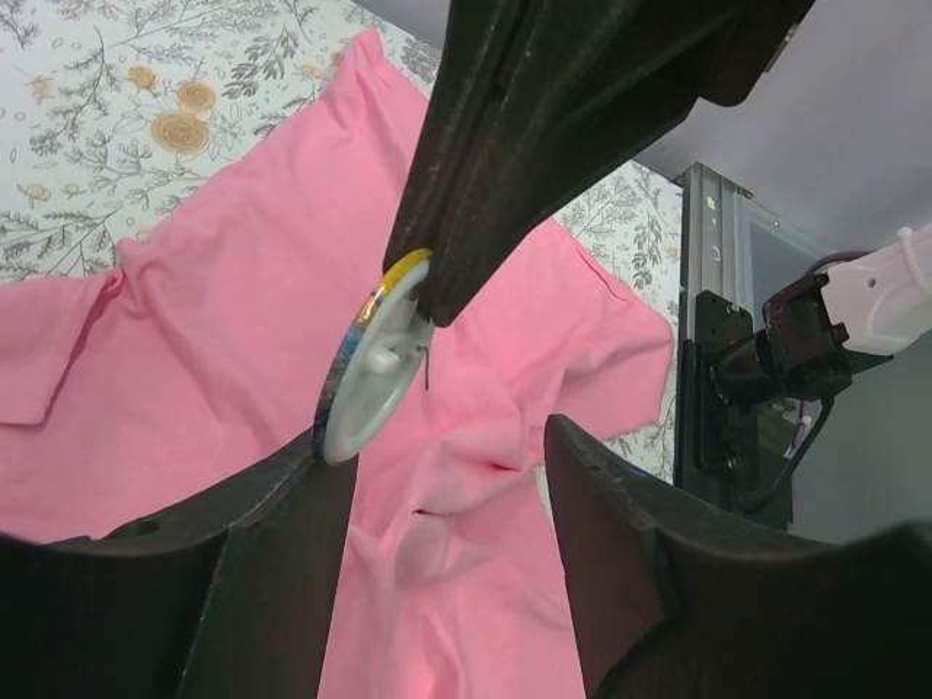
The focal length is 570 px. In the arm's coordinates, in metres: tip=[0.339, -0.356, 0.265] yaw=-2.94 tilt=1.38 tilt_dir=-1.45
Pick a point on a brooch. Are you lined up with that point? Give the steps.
Brooch: pixel (372, 382)
Going straight down, the gripper lands at: (300, 555)
Offset right in the image ≈ -0.032 m, after correcting for the viewing angle (in raw pixels, the point is right of the landing spot)
Offset up in the image ≈ -0.013 m, after correcting for the viewing angle (in raw pixels, the point is above the landing spot)
Image right, in the arm's axes = (cos(yaw), sin(yaw)) = (cos(-2.94), sin(-2.94)) = (-0.980, -0.200)
Image up, in the arm's axes = (-sin(yaw), cos(yaw)) = (0.200, -0.980)
Move = offset right × image right + offset up × image up = -0.032 × (-0.980, -0.200) + (-0.013) × (0.200, -0.980) = (0.029, 0.019) m
Target = tip + move = (0.339, -0.356) + (0.029, 0.019) = (0.368, -0.337) m
Distance to move = √(0.029² + 0.019²) = 0.035 m
Lined up (within 0.02 m)? 0.035 ≥ 0.02, so no
